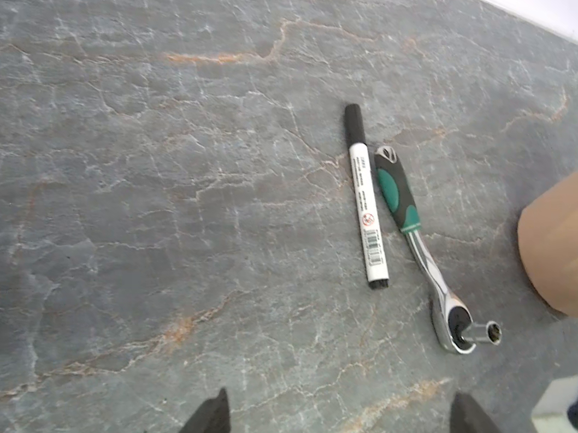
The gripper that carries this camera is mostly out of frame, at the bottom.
the green-handled ratchet wrench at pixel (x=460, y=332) along-axis offset from fingertips (mm): 132
sideways move to the green-handled ratchet wrench (mm; use signs: + is left): -92
